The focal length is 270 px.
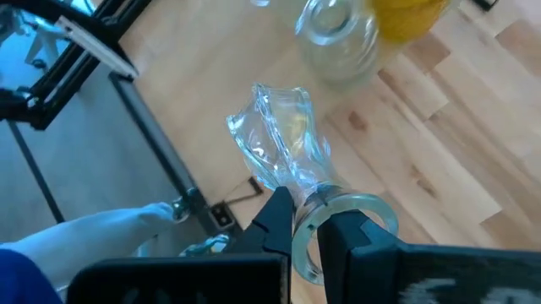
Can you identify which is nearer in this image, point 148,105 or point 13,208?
point 148,105

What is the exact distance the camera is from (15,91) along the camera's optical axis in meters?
0.572

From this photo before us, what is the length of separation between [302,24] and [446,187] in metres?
0.302

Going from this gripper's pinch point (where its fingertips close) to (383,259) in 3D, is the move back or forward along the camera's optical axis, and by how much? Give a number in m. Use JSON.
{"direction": "back", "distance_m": 0.058}

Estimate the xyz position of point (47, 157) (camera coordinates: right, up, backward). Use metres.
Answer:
(-1.553, -0.039, -1.845)

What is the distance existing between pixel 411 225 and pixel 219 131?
0.286 metres

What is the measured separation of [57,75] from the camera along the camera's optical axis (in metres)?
0.597

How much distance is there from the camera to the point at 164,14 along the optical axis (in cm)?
52.6

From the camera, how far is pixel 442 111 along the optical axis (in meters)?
0.366

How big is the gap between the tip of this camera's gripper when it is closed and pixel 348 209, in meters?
0.028

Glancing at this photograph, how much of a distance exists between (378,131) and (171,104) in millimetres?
282

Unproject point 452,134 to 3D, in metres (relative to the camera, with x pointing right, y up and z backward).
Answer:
(0.234, 0.023, -0.361)

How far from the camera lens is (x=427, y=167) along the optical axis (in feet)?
1.213

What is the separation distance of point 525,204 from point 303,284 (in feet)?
1.015

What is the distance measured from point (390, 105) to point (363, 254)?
36.9cm

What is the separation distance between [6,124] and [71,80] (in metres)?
2.107

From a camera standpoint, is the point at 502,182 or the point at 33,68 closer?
the point at 502,182

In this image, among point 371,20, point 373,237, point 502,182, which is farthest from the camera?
point 502,182

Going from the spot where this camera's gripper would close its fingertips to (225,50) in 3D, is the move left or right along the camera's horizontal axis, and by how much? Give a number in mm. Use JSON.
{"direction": "left", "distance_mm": 68}

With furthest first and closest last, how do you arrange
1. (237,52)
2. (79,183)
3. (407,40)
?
1. (79,183)
2. (237,52)
3. (407,40)

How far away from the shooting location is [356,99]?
15.88 inches

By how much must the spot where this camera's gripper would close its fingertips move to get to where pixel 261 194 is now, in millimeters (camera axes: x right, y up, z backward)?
(-34, -51, -338)

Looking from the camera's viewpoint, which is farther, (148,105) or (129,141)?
(129,141)

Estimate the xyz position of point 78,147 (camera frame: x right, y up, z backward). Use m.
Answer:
(-1.272, 0.028, -1.746)

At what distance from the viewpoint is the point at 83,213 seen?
1711mm

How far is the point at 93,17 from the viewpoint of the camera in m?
0.503

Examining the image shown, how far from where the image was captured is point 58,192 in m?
1.797
